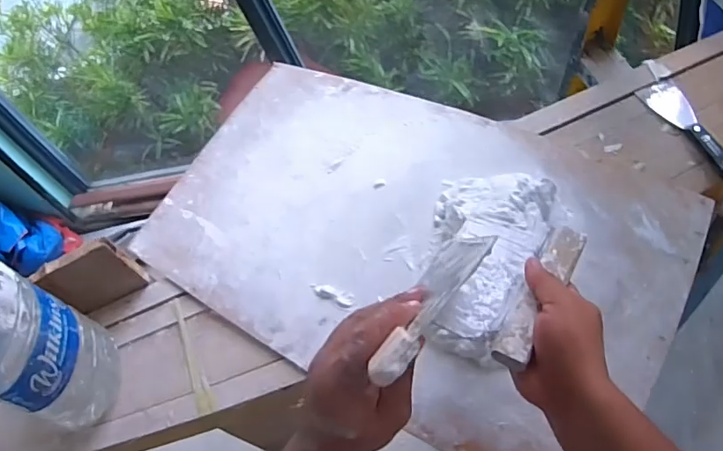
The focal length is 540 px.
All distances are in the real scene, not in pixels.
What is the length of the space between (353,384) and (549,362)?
0.150 m

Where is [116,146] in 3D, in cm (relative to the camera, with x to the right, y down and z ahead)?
(-107.2, -35.1, 218.9)

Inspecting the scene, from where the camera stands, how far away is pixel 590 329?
1.256 ft

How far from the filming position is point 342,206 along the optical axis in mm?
747

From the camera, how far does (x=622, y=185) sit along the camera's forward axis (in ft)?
2.126

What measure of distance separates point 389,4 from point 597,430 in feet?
5.685

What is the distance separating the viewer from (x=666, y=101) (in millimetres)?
695

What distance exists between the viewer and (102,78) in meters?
2.068

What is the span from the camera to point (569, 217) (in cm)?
64.4

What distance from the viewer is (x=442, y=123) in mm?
773

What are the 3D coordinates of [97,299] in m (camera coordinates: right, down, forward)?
(-0.393, 0.112, 0.736)

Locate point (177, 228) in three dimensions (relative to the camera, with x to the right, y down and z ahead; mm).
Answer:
(-283, 4, 800)

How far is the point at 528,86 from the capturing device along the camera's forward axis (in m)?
1.744

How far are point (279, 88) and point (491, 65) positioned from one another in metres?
1.132

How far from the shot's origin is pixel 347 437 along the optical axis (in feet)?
1.210
